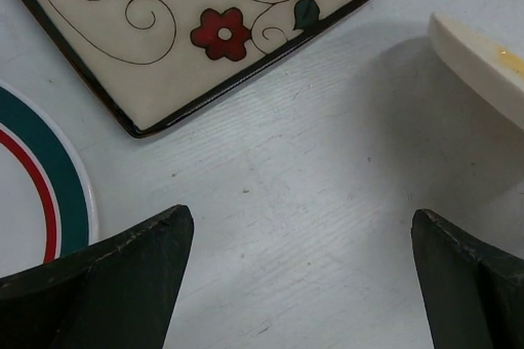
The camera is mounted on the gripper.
1. Is the plate at 45,209 to the gripper's left or to its right?
left
2. What is the remaining forward travel for the fingers to reach the plate at 45,209? (Unit: mm)
44 millimetres
